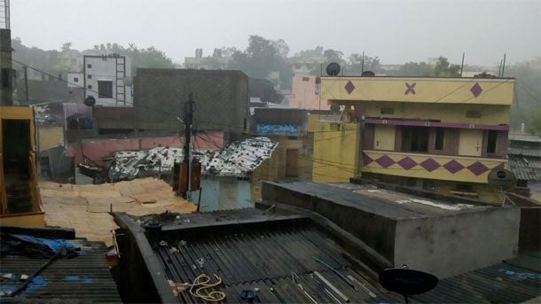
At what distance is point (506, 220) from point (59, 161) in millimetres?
23056

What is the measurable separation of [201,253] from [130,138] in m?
18.8

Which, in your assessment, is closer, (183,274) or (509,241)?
(183,274)

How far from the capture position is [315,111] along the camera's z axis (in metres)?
35.2

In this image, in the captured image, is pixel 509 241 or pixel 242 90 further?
pixel 242 90

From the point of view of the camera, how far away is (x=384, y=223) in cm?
720

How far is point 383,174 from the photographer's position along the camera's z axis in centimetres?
2364

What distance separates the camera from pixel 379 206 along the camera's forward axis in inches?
334

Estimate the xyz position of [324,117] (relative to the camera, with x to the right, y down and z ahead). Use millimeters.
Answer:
(3338, -2152, 28906)

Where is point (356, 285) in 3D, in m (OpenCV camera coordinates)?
(1.28, 2.01, 6.96)

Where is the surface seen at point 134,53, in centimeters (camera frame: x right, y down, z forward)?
(-2205, -1594, 7525)

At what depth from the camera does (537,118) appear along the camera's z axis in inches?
1340

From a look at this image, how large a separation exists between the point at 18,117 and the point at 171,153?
9.73 metres

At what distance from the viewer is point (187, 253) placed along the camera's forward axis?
23.7 feet

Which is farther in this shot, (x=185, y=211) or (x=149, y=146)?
(x=149, y=146)

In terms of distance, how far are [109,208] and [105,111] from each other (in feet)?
58.7

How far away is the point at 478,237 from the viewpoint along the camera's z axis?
838 cm

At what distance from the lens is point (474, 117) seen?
22453mm

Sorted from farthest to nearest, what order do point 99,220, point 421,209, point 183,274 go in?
point 99,220 > point 421,209 > point 183,274

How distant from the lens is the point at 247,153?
23.6m

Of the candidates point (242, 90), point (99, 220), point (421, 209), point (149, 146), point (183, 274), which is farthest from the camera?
point (242, 90)

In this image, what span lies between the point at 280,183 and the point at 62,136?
20.4 meters

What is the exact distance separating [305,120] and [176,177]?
2076 centimetres
